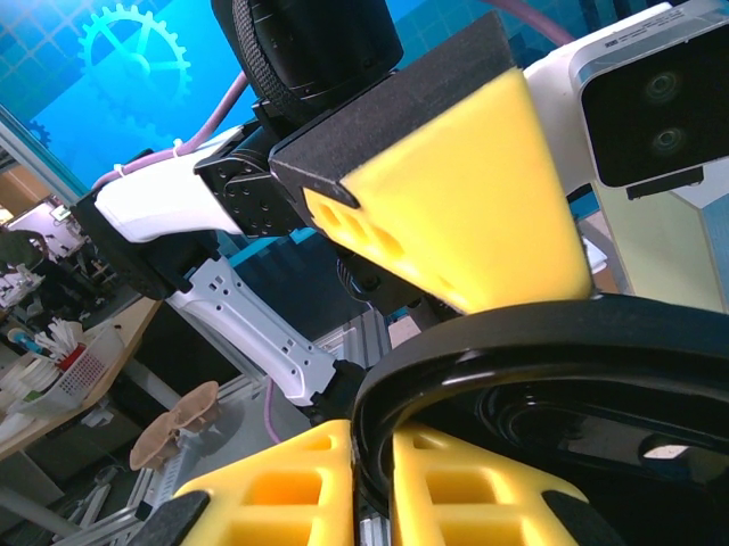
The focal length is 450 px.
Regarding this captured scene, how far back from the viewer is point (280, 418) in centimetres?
78.6

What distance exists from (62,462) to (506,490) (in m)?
3.380

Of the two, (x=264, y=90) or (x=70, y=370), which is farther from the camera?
(x=70, y=370)

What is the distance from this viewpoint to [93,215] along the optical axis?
1.273 feet

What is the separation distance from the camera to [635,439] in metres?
0.080

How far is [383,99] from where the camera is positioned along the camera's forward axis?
9.1 cm

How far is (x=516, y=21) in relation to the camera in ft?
2.130

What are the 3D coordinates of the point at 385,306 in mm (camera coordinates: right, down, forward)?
(7, 11, 165)

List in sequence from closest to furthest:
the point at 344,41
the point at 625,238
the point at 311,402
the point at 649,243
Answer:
1. the point at 344,41
2. the point at 649,243
3. the point at 625,238
4. the point at 311,402

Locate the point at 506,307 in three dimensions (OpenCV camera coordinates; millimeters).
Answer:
(21, 5, 68)

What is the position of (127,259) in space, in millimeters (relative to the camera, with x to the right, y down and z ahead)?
(-223, -17, 413)

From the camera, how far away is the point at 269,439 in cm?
76.3

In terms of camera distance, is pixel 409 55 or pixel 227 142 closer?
pixel 227 142

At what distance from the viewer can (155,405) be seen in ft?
6.567

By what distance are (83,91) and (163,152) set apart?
43.1 centimetres

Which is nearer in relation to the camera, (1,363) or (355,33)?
(355,33)

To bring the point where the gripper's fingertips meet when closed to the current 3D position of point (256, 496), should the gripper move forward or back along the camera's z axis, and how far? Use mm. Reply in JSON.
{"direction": "back", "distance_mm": 24}

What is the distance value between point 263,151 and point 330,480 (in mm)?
213

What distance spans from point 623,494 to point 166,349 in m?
2.110

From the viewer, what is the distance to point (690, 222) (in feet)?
0.856

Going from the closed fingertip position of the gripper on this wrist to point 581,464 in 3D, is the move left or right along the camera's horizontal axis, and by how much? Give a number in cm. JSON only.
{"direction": "right", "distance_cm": 4.1}

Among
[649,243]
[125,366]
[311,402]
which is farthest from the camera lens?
[125,366]

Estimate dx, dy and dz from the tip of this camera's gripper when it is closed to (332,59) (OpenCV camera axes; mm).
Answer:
(-15, -121, 83)

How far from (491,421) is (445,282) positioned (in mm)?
29

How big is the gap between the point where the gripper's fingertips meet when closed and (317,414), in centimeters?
44.5

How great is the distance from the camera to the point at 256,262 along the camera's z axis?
0.815 meters
